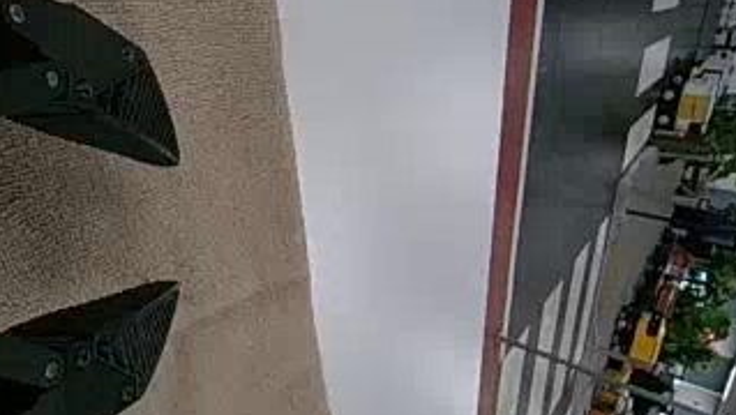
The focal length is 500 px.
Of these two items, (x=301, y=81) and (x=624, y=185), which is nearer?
(x=301, y=81)

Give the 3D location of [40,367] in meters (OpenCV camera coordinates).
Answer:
(-0.077, 0.038, 0.113)

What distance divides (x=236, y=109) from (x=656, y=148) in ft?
28.929

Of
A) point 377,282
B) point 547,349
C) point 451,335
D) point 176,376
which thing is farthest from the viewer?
point 547,349

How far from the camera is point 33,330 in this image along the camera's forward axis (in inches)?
5.16

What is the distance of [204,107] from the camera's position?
223 millimetres

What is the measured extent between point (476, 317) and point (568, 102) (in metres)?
3.629

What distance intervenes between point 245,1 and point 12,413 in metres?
0.187

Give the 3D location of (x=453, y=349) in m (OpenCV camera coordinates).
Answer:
(0.099, 0.165, 0.579)

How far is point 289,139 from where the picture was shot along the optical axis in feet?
0.865

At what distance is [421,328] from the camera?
0.495 m

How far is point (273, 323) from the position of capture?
28.2cm

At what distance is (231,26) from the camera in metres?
0.226

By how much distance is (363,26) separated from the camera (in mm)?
323

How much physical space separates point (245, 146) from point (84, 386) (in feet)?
0.461

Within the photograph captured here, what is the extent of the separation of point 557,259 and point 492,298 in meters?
1.433

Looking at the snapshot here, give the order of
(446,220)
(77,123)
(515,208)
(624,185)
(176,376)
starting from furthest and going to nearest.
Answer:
(624,185) → (515,208) → (446,220) → (176,376) → (77,123)

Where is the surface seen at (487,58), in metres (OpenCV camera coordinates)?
(0.115, -0.143, 0.487)

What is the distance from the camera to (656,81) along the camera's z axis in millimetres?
6856

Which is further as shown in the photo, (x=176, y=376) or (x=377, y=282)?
(x=377, y=282)

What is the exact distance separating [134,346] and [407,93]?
0.938 feet

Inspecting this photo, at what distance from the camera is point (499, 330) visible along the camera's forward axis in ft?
11.730

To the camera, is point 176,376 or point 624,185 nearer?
point 176,376
